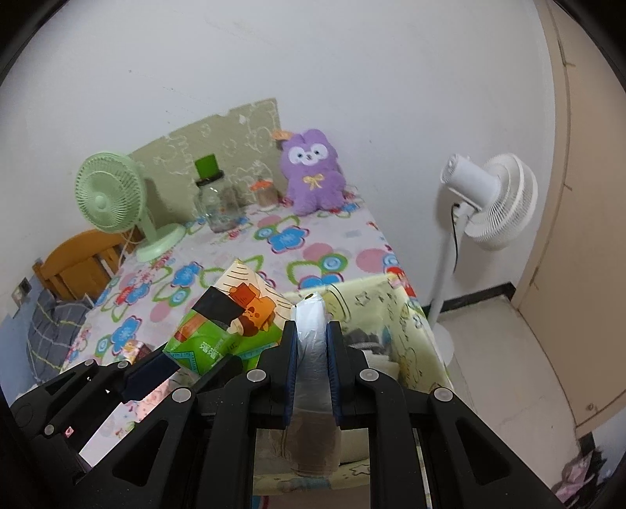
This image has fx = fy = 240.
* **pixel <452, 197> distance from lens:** 67.8 centimeters
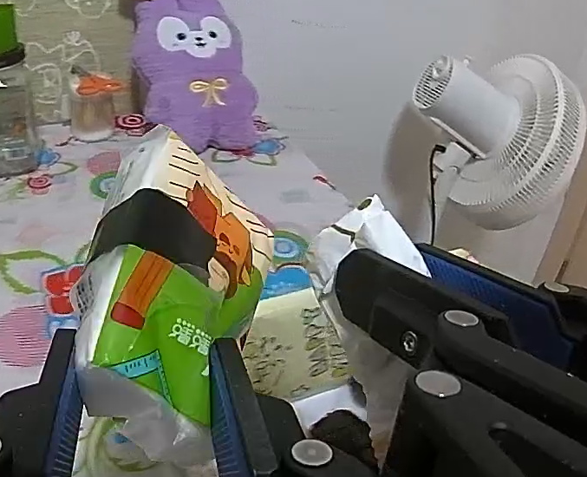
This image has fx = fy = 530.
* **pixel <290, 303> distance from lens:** 27.5 centimeters
